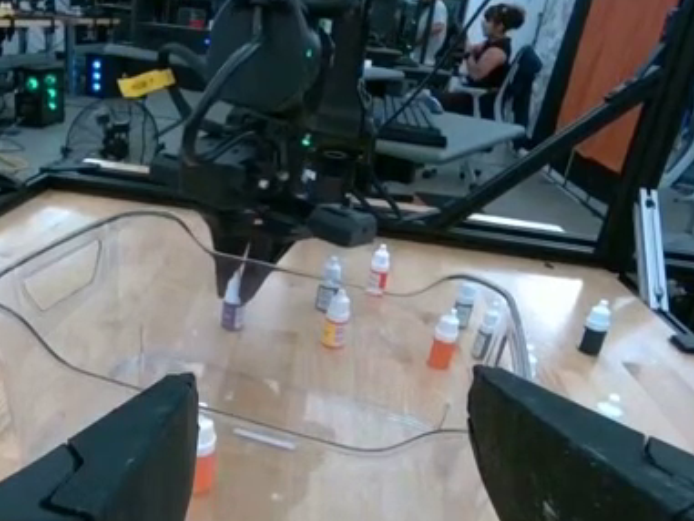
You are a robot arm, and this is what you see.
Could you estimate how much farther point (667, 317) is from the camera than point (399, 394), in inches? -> About 8.7 inches.
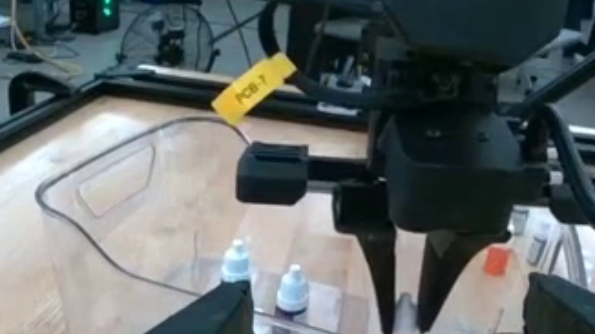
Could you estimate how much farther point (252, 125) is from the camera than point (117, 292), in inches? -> About 16.8 inches.
